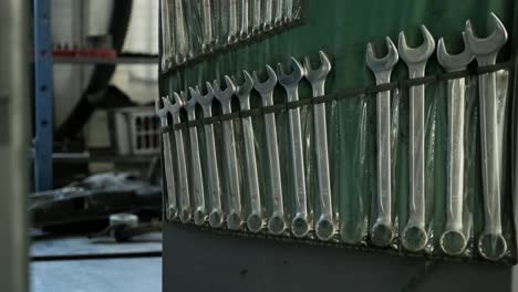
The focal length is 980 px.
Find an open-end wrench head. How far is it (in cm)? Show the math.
Pixel: (486, 41)
Edges: (467, 44), (506, 31)
Size in the image = sqrt((506 - 467)^2 + (44 - 31)^2) = 41 px
Actual size: about 4.7 cm
Distance = focal length * actual size / size in the image = 980 * 4.7 / 41 = 112.3 cm
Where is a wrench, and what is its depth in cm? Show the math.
Pixel: (490, 137)
Edges: (490, 13), (493, 259)
Size in the image = sqrt((493 - 490)^2 + (259 - 13)^2) = 246 px
Actual size: about 28.2 cm
Distance = focal length * actual size / size in the image = 980 * 28.2 / 246 = 112.3 cm
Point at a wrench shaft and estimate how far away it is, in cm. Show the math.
Pixel: (455, 154)
Edges: (454, 229), (457, 79)
Size in the image = sqrt((457 - 454)^2 + (229 - 79)^2) = 150 px
Actual size: about 17.7 cm
Distance = focal length * actual size / size in the image = 980 * 17.7 / 150 = 115.6 cm
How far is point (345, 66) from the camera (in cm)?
126.1
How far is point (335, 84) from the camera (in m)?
1.272
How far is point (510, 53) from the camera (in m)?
1.113
